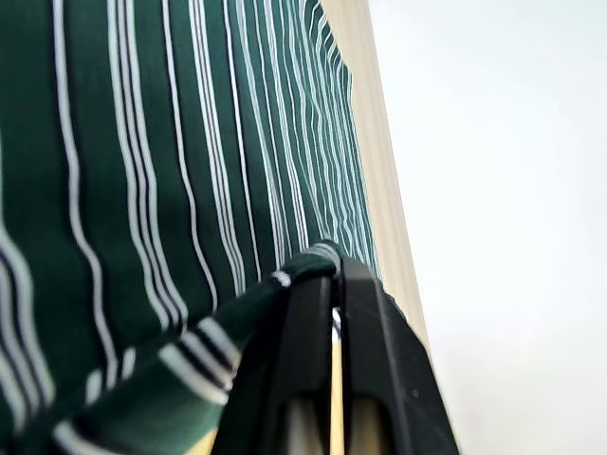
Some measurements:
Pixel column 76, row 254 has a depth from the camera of 4 in.
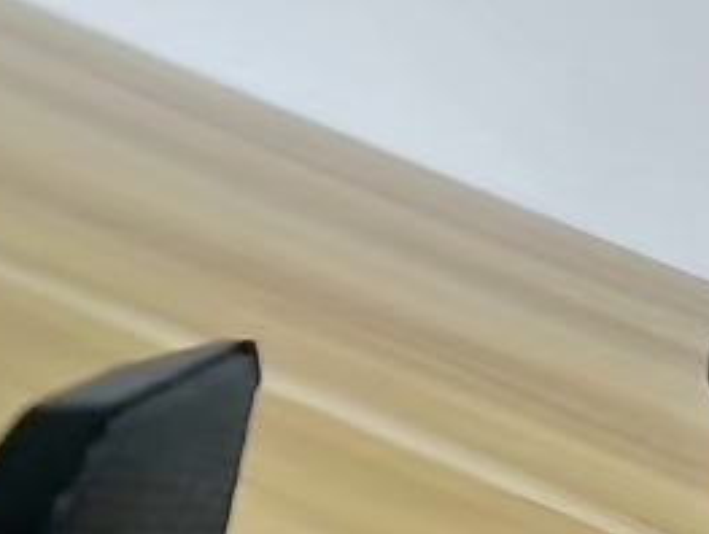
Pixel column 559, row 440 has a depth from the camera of 12 in.
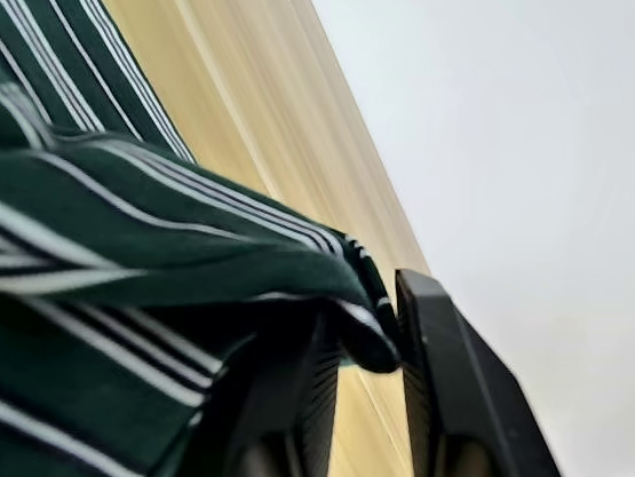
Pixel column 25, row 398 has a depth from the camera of 3 in.
